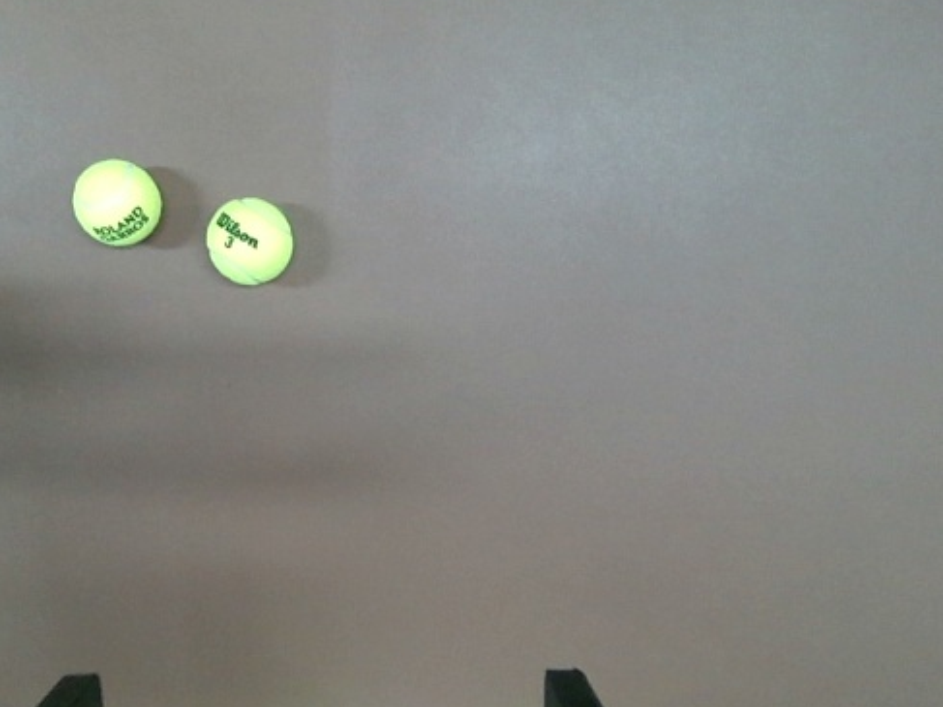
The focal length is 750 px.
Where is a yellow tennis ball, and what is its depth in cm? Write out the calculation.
Location: (119, 200)
Opposite edges: (72, 202), (161, 202)
Apparent size = 161 − 72 = 89 px
Actual size ≈ 6.9 cm
Distance from the camera = focal length × actual size ÷ apparent size = 750 × 6.9 ÷ 89 = 58.1 cm
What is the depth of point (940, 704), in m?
0.69
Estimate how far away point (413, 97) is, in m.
0.60
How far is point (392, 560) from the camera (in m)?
0.70
